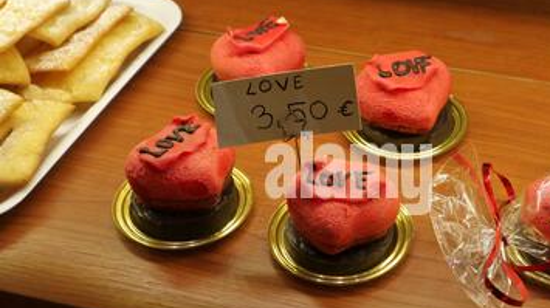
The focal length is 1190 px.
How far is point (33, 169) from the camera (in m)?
0.77
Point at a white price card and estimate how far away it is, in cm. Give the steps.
Position in the image: (285, 106)
Opposite edges: (216, 115), (355, 95)
Span in pixels = sqrt((355 - 216)^2 + (115 - 95)^2) = 140 px
Actual span ≈ 8.2 cm
Distance from the camera = focal length * actual span / span in pixels = 1190 * 8.2 / 140 = 69.7 cm
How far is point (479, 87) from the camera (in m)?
0.86
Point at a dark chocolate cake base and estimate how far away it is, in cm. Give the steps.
Position in the image: (185, 219)
Opposite edges: (135, 225), (234, 211)
Span in pixels = sqrt((234 - 135)^2 + (225 - 211)^2) = 100 px
Actual span ≈ 6.2 cm
Distance from the camera = focal length * actual span / span in pixels = 1190 * 6.2 / 100 = 73.8 cm
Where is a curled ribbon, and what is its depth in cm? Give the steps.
Position in the image: (501, 239)
Opposite edges: (482, 164), (521, 305)
Span in pixels = sqrt((521 - 482)^2 + (305 - 164)^2) = 146 px
Actual span ≈ 8.6 cm
Distance from the camera = focal length * actual span / span in pixels = 1190 * 8.6 / 146 = 70.1 cm
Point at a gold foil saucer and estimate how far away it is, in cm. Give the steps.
Position in the image: (341, 262)
Opposite edges: (271, 251), (406, 254)
Span in pixels = sqrt((406 - 271)^2 + (254 - 251)^2) = 135 px
Actual span ≈ 8.2 cm
Distance from the camera = focal length * actual span / span in pixels = 1190 * 8.2 / 135 = 72.3 cm
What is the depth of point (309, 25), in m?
0.94
